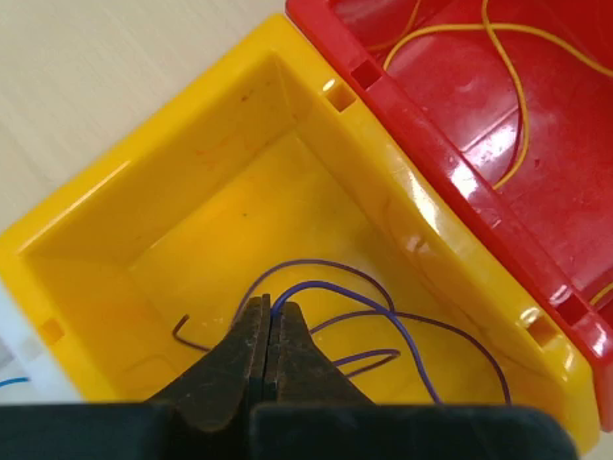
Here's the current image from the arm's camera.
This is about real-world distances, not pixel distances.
Question: Measure how far pixel [261, 432] and pixel [128, 335] are from each other. Tell me briefly.
Answer: The distance is about 0.163 meters.

Question: Measure how far pixel [323, 4] and pixel [75, 120] are from each other. Tell me briefly.
Answer: The distance is about 0.143 meters.

Question: Measure how far pixel [278, 67] and pixel [120, 172] are from each other. Tell me briefly.
Answer: The distance is about 0.059 meters.

Question: How far back from the lens is pixel [128, 335]? Tell me briefly.
Answer: Approximately 0.182 meters.

Question: What is the distance between the camera and pixel [278, 67]? Tell me briefly.
Answer: Somewhere near 0.165 meters.

Question: Which is the closer of the two, pixel [120, 172] or pixel [75, 120]? Tell me briefly.
Answer: That's pixel [120, 172].

